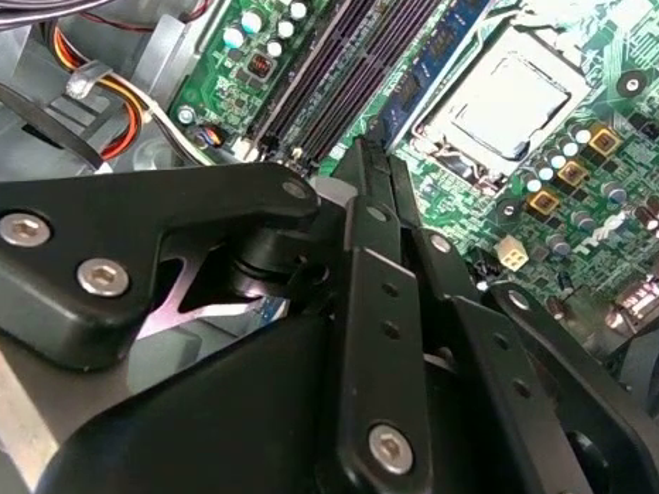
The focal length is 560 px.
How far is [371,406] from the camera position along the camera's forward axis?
7.0cm

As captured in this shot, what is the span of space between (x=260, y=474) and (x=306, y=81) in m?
0.187

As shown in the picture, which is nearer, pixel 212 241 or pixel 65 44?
pixel 212 241

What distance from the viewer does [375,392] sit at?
7.3cm

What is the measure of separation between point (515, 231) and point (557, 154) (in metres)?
0.046

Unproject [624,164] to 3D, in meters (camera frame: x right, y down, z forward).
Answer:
(0.134, -0.037, 0.250)

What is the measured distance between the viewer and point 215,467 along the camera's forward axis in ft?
0.208

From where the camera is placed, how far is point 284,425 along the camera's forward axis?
72 mm

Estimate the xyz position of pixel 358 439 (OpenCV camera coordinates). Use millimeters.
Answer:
(3, 22, 65)

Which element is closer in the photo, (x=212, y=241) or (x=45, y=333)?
(x=45, y=333)

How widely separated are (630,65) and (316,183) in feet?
0.538

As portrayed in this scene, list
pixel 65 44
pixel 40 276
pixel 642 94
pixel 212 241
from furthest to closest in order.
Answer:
1. pixel 642 94
2. pixel 65 44
3. pixel 212 241
4. pixel 40 276

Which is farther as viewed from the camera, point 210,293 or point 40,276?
point 210,293

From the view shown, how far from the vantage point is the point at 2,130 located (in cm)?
17.6

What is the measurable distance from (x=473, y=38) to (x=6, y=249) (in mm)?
195

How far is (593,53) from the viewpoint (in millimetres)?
221

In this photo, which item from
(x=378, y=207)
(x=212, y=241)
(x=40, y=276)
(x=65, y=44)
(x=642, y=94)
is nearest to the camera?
(x=40, y=276)

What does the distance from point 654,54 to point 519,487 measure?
214mm

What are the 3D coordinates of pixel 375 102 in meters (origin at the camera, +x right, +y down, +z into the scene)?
(0.020, -0.062, 0.239)

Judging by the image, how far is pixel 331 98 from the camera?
233mm

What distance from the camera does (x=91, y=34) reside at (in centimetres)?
23.7

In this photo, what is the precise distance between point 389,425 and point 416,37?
0.185 metres

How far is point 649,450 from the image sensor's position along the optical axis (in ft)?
0.307
